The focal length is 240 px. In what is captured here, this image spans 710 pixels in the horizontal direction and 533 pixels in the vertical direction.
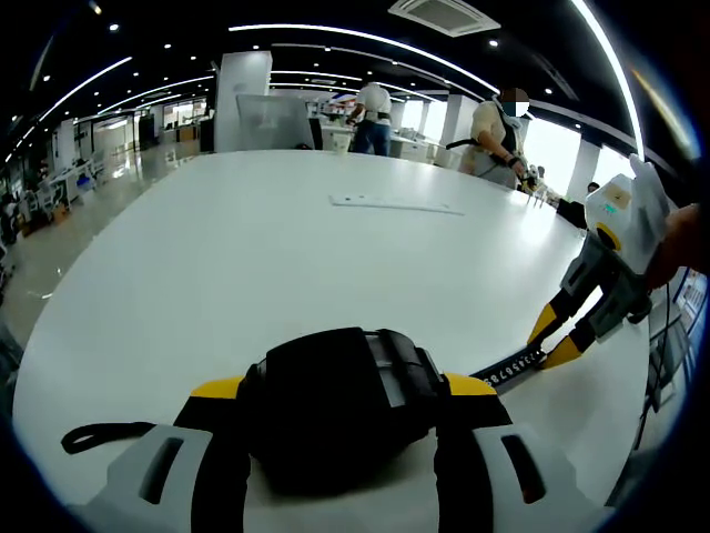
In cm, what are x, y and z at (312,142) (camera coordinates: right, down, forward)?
(-20.5, -71.4, 117.5)

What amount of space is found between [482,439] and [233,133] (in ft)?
16.79

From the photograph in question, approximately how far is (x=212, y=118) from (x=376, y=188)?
528.0cm

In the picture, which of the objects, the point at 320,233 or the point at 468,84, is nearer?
the point at 320,233

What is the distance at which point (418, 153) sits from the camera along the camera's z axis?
3.55 m

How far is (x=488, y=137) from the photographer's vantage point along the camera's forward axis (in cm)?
108.5

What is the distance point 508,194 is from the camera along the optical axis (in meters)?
0.97

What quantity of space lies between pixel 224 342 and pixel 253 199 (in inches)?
12.10

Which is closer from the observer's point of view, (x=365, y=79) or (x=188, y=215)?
(x=188, y=215)

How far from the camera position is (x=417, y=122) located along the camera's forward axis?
5.46m

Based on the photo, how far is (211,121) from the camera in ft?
12.07

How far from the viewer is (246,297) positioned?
0.20m

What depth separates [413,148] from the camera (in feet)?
11.23

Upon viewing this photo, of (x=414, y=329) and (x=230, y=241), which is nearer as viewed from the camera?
(x=414, y=329)

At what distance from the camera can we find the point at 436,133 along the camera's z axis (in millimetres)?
5409

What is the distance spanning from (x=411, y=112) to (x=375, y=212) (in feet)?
22.47

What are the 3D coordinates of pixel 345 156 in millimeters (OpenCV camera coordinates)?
(-12, -449, 854)

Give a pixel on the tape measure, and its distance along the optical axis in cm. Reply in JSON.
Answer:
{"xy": [338, 405], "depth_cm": 6.4}
